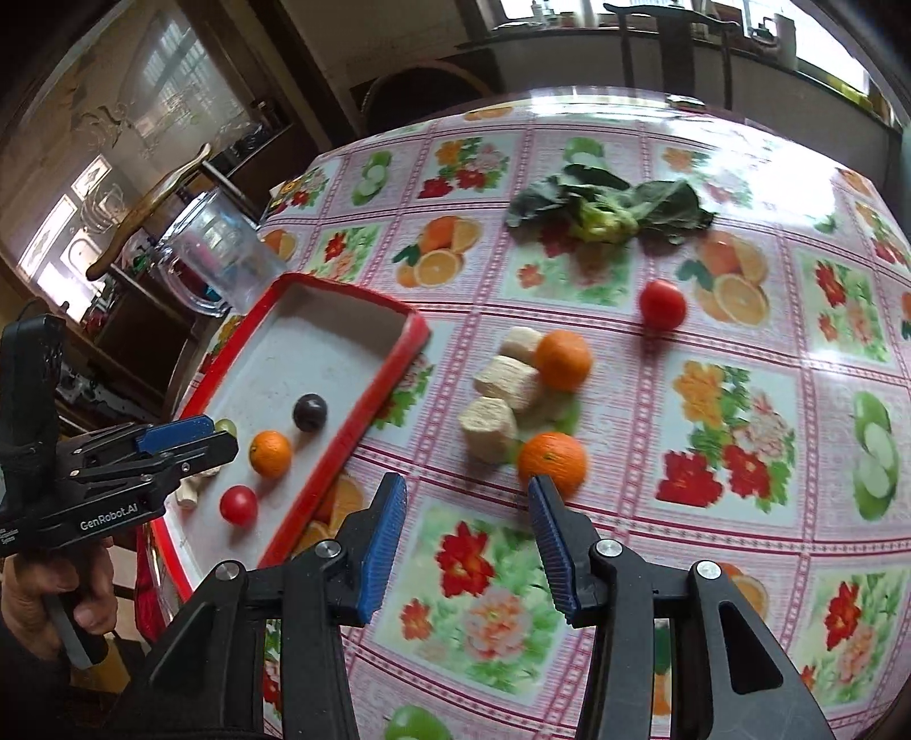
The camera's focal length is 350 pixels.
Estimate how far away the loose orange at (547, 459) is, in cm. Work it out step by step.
Actual size ≈ 3.5 cm
Edge pixels: (520, 449), (587, 475)
Size in the image = √((587 - 520)² + (475 - 449)²) = 72 px
Distance from the camera = focal length × actual size / size in the image = 350 × 3.5 / 72 = 17.0 cm
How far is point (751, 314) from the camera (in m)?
0.18
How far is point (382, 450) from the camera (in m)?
0.22
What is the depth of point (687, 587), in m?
0.06
